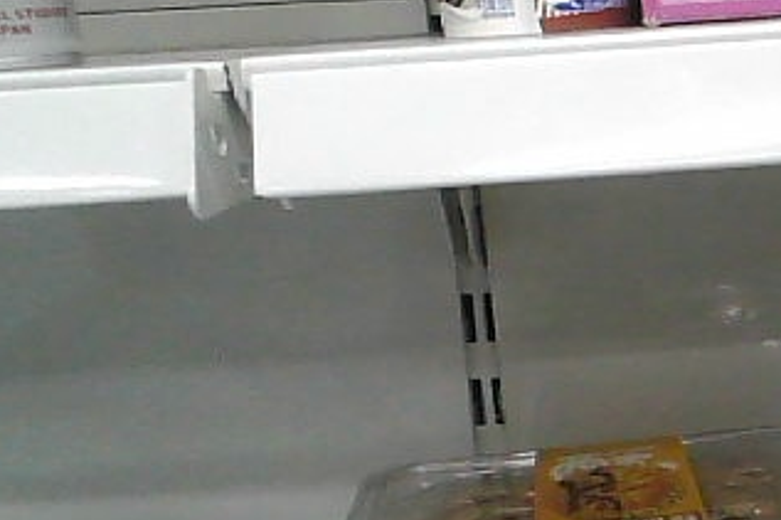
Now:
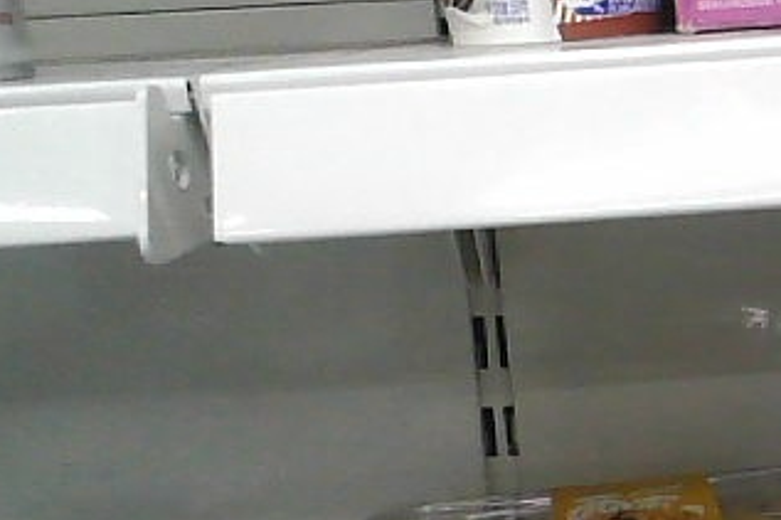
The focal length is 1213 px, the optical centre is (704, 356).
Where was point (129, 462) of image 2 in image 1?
[138, 430]
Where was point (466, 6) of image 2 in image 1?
[458, 2]
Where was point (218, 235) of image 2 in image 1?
[258, 190]
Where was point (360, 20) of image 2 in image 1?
[356, 17]
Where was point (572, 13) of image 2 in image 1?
[552, 9]
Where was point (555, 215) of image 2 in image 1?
[538, 174]
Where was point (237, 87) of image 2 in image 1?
[272, 68]
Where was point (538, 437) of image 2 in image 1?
[523, 406]
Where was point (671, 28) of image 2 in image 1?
[638, 21]
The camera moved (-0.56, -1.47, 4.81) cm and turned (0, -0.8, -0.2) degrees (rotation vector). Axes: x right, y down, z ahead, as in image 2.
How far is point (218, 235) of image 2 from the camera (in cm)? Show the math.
In image 1: (258, 190)
Lens distortion: small
Corrected for the turn = (258, 190) rotated by (0, 0.8, 0.2) degrees = (278, 189)
Disparity in x = 278 - 218 = 60 px
Pixels from centre = 278 - 704 = -426 px
Depth = (focal length × move right - pixels from centre × move ahead) / disparity = (1213 × (-0.56) - (-426) × 4.81) / 60 = (-679.28 - (-2049.06)) / 60 = 1369.78 / 60 = 22.8 cm
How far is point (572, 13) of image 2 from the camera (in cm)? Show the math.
In image 1: (552, 9)
Lens distortion: small
Corrected for the turn = (552, 9) rotated by (0, 0.8, 0.2) degrees = (570, 9)
Disparity in y = 9 - 13 = -4 px, too small to triangulate
Depth by eye ≈ 34.7 cm
